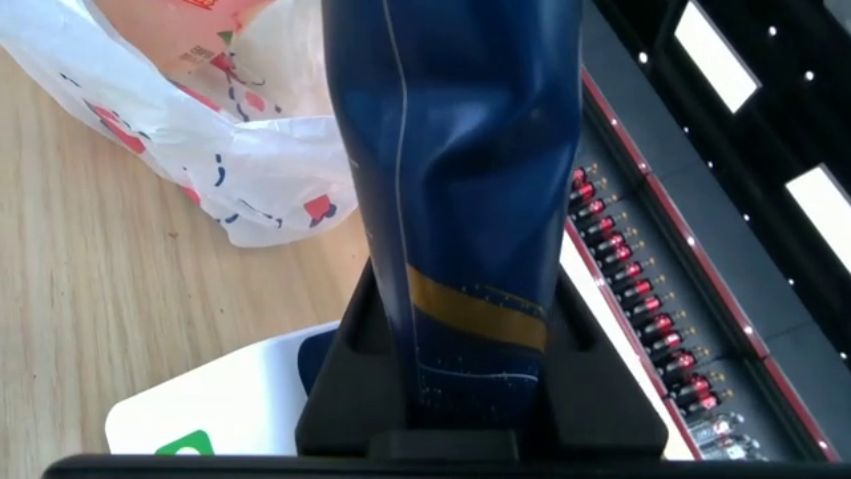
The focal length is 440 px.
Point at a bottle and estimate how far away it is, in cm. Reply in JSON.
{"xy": [713, 427], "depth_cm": 145.2}
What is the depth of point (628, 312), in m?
1.60
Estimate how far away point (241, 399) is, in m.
0.12
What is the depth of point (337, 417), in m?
0.07
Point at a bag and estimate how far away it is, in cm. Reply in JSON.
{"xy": [258, 161], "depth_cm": 14.5}
